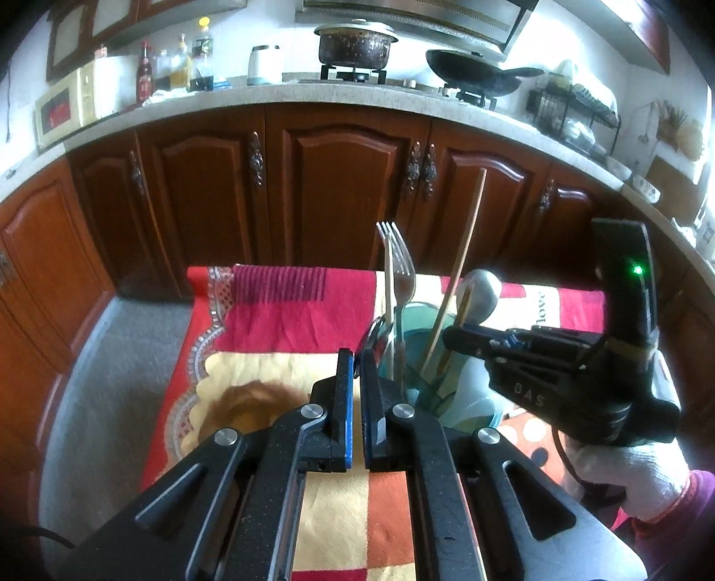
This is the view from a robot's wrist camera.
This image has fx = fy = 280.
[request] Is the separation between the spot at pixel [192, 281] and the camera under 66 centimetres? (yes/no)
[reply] yes
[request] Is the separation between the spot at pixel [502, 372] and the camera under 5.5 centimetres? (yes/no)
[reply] no
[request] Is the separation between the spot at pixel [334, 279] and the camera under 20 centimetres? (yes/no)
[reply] no
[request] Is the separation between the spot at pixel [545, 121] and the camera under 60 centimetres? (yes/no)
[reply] no
